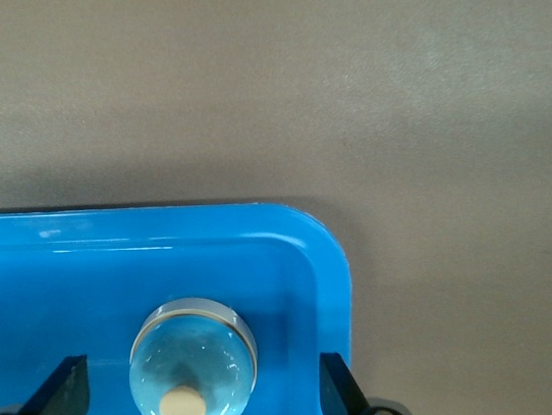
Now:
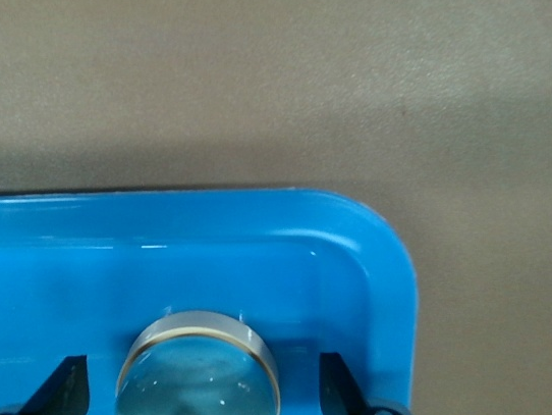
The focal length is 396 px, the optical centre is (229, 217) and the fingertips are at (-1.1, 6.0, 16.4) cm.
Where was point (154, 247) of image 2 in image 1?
[157, 248]
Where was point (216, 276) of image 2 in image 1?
[205, 270]
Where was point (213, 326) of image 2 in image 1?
[203, 308]
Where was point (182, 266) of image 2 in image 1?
[179, 263]
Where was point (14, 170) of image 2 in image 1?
[51, 191]
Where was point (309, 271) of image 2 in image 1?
[276, 265]
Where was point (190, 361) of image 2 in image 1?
[186, 334]
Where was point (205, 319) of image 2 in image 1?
[197, 303]
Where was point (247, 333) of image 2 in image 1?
[230, 314]
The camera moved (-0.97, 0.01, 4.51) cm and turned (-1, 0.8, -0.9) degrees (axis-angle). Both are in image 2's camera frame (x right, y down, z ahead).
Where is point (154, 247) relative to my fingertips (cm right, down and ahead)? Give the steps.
In image 1: (157, 248)
Lens distortion: small
With the camera's turn undone = (157, 248) rotated by (1, -0.8, 0.9) degrees = (151, 240)
Shift in y = 240 - 247 = -7 px, too small to triangulate
Estimated depth ~ 14.9 cm
Right of the camera = (x - centre x) * depth / focal length = (154 - 229) * 14.9 / 396 = -2.8 cm
Down from the camera = (y - centre y) * depth / focal length = (247 - 217) * 14.9 / 396 = 1.1 cm
From the fingertips = (right, down, depth) - fingertips = (-2.8, 1.1, 14.9) - (-1.1, 6.0, 16.4) = (-1.7, -4.9, -1.5) cm
Is that point where the fingertips would close? no
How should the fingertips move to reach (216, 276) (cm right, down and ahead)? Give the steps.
In image 1: (205, 270)
Lens distortion: small
With the camera's turn undone = (205, 270) rotated by (1, -0.8, 0.9) degrees = (199, 263)
Shift in x = 199 - 216 = -17 px
Pixels from centre = 199 - 229 = -30 px
Depth = (focal length * move right - pixels from centre * move ahead) / shift = (396 * (-0.97) - (-30) * 4.51) / (-17) = (-384.12 - (-135.3)) / (-17) = -248.82 / (-17) = 14.6 cm
Right of the camera = (x - centre x) * depth / focal length = (216 - 229) * 14.6 / 396 = -0.5 cm
Down from the camera = (y - centre y) * depth / focal length = (276 - 217) * 14.6 / 396 = 2.2 cm
From the fingertips = (right, down, depth) - fingertips = (-0.5, 2.2, 14.6) - (-1.1, 6.0, 16.4) = (0.6, -3.8, -1.8) cm
Is that point where the fingertips would close? no
